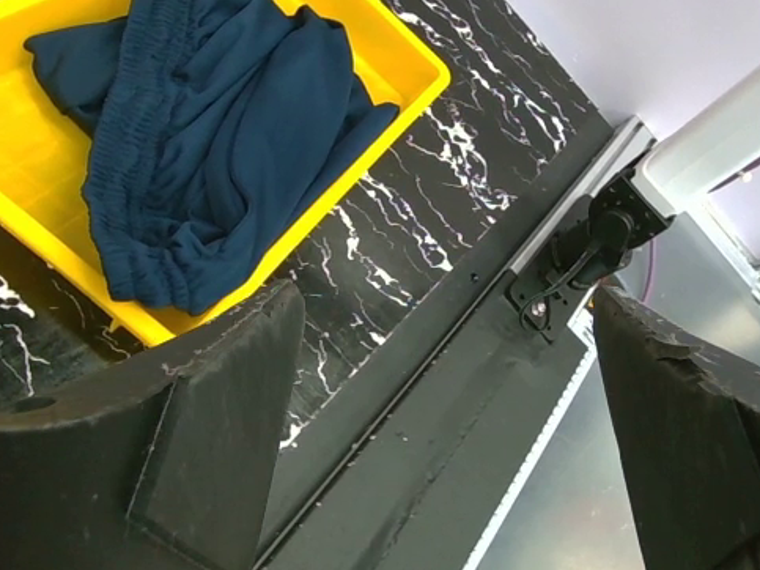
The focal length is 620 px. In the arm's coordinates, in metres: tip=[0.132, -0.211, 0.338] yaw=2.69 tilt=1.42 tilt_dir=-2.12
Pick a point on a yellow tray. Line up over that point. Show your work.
Yellow tray: at (21, 153)
Spot straight below the gripper: (177, 461)
Error right in the image ≈ -0.144 m
Error up in the image ≈ 0.184 m
Image right, in the arm's axes = (cos(yaw), sin(yaw)) = (cos(2.69), sin(2.69)) = (-0.900, 0.436)
Image up, in the arm's axes = (-sin(yaw), cos(yaw)) = (-0.436, -0.900)
Move = error right · image right + error up · image up = -0.144 · (-0.900, 0.436) + 0.184 · (-0.436, -0.900) = (0.049, -0.228) m
New position = tip + move = (0.132, -0.211) + (0.049, -0.228) = (0.181, -0.439) m
Distance to move = √(0.049² + (-0.228)²) = 0.233 m
Lined up to begin with (within 0.02 m)? 0.233 ≥ 0.02, so no
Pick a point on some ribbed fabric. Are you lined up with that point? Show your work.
Ribbed fabric: at (224, 106)
Spot straight below the gripper: (177, 461)
Error right in the image ≈ -0.031 m (measured in the arm's xy plane; from this camera angle, the point appears right of the landing spot)
Error up in the image ≈ 0.232 m
Image right, in the arm's axes = (cos(yaw), sin(yaw)) = (cos(2.69), sin(2.69)) = (-0.900, 0.436)
Image up, in the arm's axes = (-sin(yaw), cos(yaw)) = (-0.436, -0.900)
Move = error right · image right + error up · image up = -0.031 · (-0.900, 0.436) + 0.232 · (-0.436, -0.900) = (-0.073, -0.222) m
New position = tip + move = (0.132, -0.211) + (-0.073, -0.222) = (0.059, -0.433) m
Distance to move = √((-0.073)² + (-0.222)²) = 0.234 m
Lined up (within 0.02 m)? 0.234 ≥ 0.02, so no
